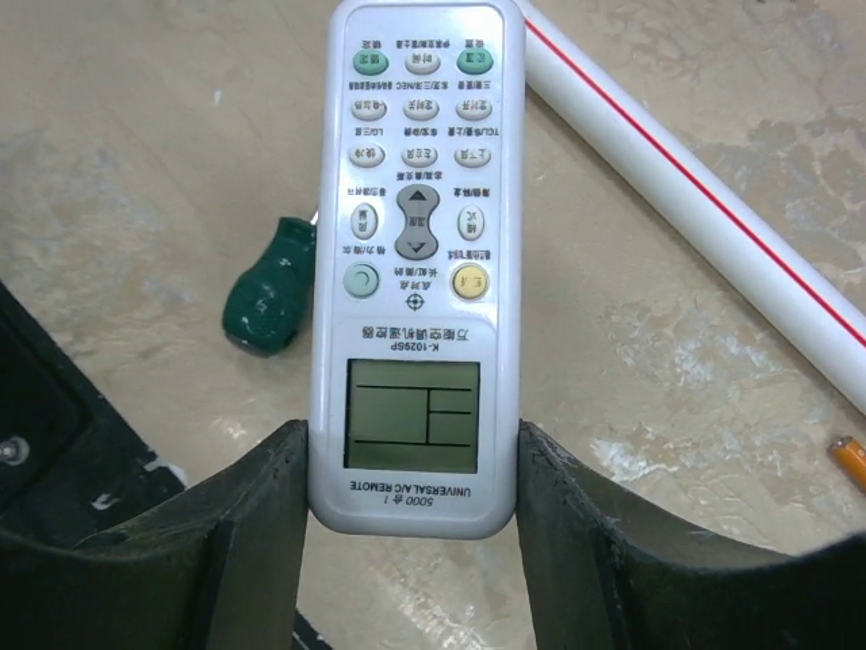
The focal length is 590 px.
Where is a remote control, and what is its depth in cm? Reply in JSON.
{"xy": [413, 423], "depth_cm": 13.3}
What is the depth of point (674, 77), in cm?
26.4
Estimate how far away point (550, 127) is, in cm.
26.7
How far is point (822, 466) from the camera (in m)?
0.231
